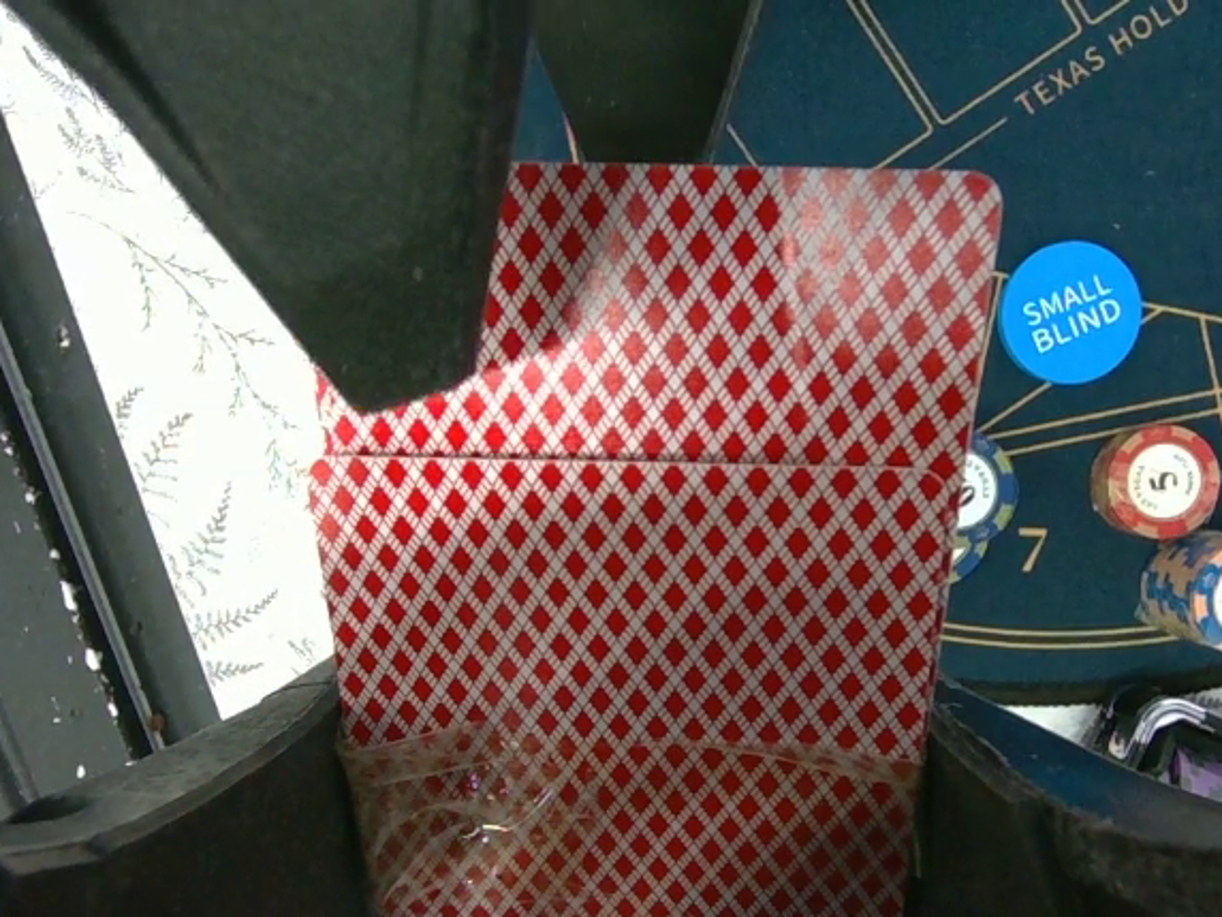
Quick check: width of the red chip? Use mm. Number only. -> 44
From the camera, how far is the blue button? Use mm. Number only. -> 327
